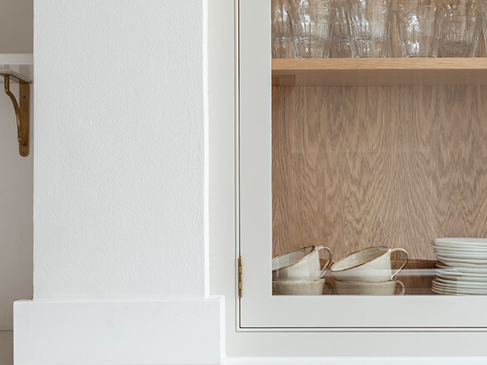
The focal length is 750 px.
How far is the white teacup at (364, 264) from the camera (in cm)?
125.6
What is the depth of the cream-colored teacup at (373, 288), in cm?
125.8
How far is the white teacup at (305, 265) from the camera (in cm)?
125.5
